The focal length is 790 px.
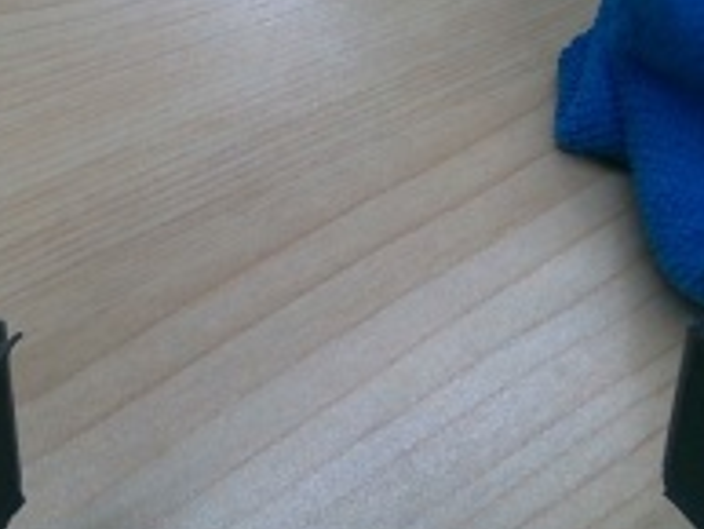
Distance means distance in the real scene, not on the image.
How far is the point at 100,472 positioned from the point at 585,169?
0.112 m

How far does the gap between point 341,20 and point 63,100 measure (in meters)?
0.067

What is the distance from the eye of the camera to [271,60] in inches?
7.09

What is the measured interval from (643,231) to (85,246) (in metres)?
0.107

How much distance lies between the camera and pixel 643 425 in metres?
0.137

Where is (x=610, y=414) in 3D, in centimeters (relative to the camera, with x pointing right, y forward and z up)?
(4.3, 13.7, -2.5)

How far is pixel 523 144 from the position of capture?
0.172m

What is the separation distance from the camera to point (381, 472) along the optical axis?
0.417ft

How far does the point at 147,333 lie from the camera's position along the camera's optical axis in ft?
0.450

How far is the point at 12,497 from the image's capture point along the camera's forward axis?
8.7 centimetres

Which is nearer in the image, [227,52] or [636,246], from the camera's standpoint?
[636,246]

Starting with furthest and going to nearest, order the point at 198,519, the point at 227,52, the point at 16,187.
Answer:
the point at 227,52 > the point at 16,187 > the point at 198,519

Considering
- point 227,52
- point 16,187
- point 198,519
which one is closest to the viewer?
point 198,519

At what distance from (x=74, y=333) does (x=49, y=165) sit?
0.041 m

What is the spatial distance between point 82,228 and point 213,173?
29 mm

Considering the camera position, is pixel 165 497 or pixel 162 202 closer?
pixel 165 497

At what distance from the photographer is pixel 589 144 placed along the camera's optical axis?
6.61 inches

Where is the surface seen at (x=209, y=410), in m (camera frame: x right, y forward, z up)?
(-0.024, 0.130, -0.025)

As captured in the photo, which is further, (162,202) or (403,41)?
(403,41)

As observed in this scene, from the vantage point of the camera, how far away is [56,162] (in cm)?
15.8

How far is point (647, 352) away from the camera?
0.145 meters

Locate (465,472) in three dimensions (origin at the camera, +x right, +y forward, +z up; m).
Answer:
(0.018, 0.128, -0.034)

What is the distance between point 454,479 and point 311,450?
0.076 feet
